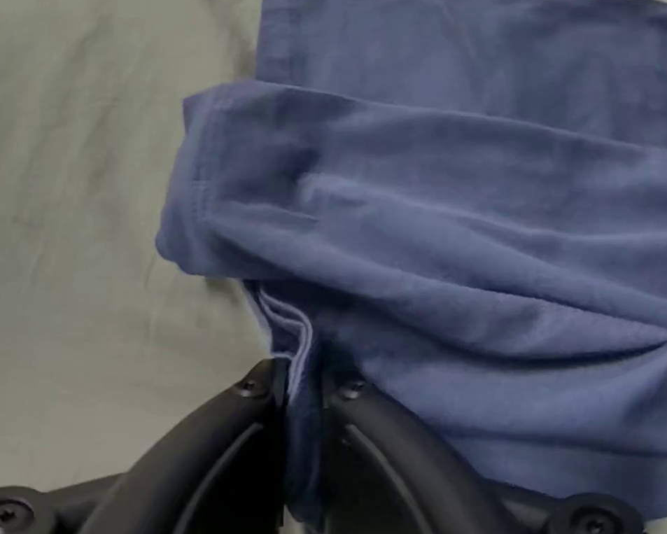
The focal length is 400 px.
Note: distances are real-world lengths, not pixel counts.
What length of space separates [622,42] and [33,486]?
1.088 ft

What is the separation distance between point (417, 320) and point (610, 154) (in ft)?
0.349

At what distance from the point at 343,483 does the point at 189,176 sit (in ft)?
0.286

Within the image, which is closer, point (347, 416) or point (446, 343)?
point (347, 416)

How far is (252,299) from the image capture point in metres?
0.108

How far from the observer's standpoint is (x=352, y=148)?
4.64 inches

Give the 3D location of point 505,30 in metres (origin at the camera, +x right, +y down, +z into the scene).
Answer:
(0.089, -0.113, 0.162)

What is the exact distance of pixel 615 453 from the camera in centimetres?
9.6

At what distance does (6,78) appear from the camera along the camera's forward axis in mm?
153

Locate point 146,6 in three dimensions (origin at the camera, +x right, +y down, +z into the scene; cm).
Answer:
(-10.6, -14.3, 17.3)

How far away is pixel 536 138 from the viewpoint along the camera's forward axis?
12.5 cm

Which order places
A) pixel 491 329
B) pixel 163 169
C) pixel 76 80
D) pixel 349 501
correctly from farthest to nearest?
1. pixel 76 80
2. pixel 163 169
3. pixel 491 329
4. pixel 349 501

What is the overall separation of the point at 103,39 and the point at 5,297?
14.3cm

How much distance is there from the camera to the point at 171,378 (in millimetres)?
100

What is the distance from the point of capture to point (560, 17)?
0.170 m

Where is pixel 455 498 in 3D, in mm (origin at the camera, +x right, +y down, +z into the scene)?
(21, 40, 60)

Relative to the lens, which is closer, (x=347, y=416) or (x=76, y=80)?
(x=347, y=416)

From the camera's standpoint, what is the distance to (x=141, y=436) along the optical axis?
0.093m

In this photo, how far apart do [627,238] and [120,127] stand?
19.5 cm

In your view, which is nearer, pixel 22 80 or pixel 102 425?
pixel 102 425

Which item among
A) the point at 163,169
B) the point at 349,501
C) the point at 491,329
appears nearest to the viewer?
the point at 349,501

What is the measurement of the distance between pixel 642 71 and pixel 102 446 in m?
0.287

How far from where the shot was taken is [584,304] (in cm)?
10.7
